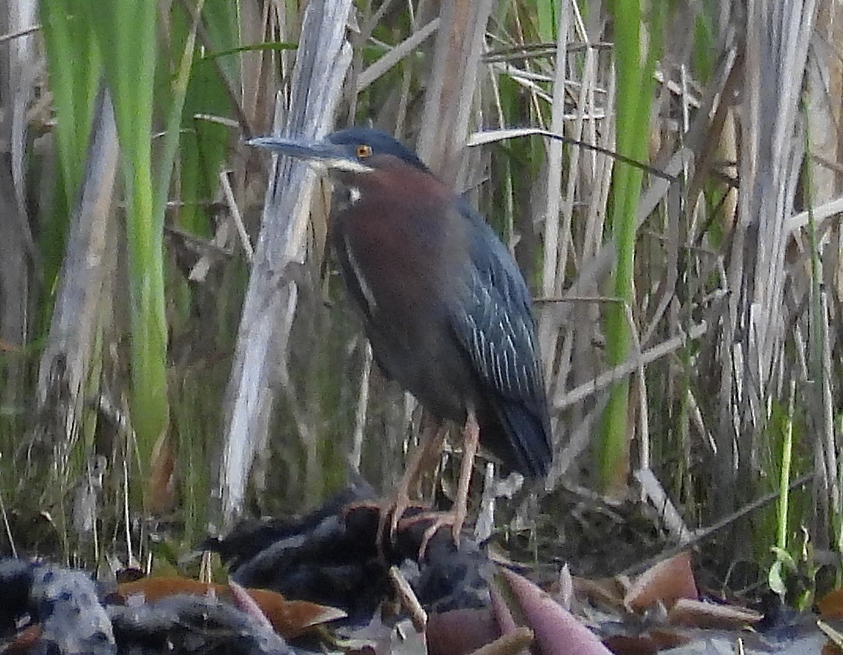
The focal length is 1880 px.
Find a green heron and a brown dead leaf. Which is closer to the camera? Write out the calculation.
Green heron: pixel (435, 303), depth ≈ 113.5 cm
Brown dead leaf: pixel (267, 602), depth ≈ 97.8 cm
Depths: 97.8 < 113.5
Closer: brown dead leaf
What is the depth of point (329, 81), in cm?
114.0
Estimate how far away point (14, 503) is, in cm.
110.9
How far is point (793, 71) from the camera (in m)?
1.163
